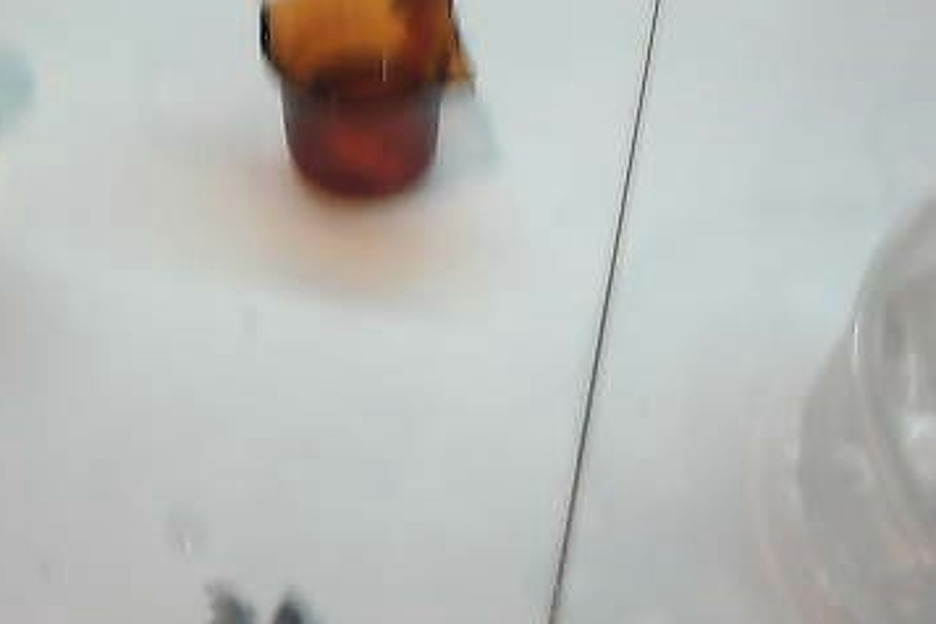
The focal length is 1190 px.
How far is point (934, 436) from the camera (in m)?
0.329
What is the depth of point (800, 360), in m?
0.355
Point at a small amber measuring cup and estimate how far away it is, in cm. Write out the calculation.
Pixel: (365, 53)
Opposite edges: (283, 97), (465, 56)
Size in pixels = sqrt((465 - 283)**2 + (97 - 56)**2) = 187 px
Real size ~ 5.6 cm
Depth = focal length * real size / size in pixels = 1190 * 5.6 / 187 = 35.6 cm
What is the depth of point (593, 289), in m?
0.369
